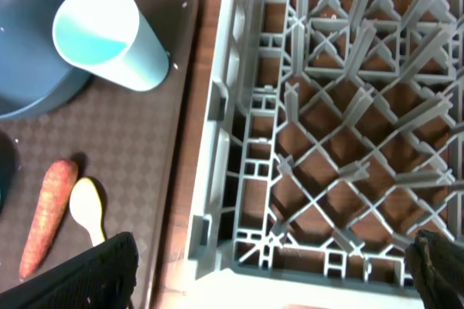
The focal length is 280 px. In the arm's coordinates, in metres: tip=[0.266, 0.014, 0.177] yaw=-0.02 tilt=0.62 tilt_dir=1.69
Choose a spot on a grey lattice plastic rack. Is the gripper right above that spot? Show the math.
Grey lattice plastic rack: pixel (455, 51)
Spot straight below the gripper: (287, 222)
Offset right in the picture ≈ 0.169 m
Offset up in the picture ≈ 0.168 m
Picture right, in the arm's axes = (cos(yaw), sin(yaw)) = (cos(-0.02), sin(-0.02)) = (1.000, -0.020)
Picture up, in the arm's axes = (-sin(yaw), cos(yaw)) = (0.020, 1.000)
Move = offset right × picture right + offset up × picture up = 0.169 × (1.000, -0.020) + 0.168 × (0.020, 1.000) = (0.172, 0.165) m
New position = tip + move = (0.266, 0.014) + (0.172, 0.165) = (0.438, 0.179) m
Length of the move = √(0.172² + 0.165²) = 0.238 m
Lined up (within 0.02 m)? 0.238 ≥ 0.02, so no
